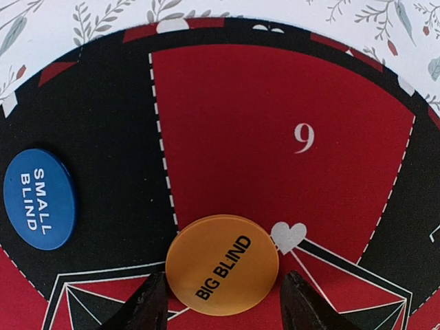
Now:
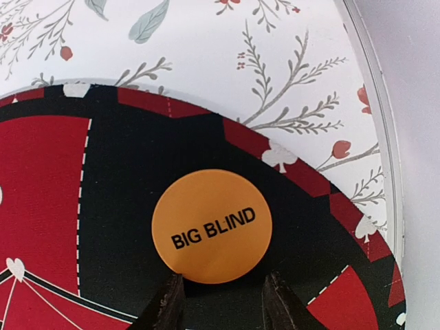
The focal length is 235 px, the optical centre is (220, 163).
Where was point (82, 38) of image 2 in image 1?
[402, 46]
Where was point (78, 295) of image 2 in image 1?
[354, 265]
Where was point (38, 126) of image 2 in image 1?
[376, 95]
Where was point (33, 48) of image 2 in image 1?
[359, 16]
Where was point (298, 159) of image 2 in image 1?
out of view
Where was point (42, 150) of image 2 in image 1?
[378, 119]
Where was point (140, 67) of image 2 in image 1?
[434, 98]
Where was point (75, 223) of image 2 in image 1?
[388, 194]
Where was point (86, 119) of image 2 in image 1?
[411, 115]
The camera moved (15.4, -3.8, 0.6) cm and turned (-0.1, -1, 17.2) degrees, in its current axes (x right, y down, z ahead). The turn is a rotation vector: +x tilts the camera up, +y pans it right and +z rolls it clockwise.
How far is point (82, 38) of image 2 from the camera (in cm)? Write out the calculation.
Same point in image 1: (402, 46)
Lens distortion: too large to triangulate
Estimated depth ≈ 9.1 cm
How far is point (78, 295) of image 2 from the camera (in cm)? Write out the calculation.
Same point in image 1: (354, 265)
Lens distortion: too large to triangulate
Estimated depth ≈ 9.1 cm
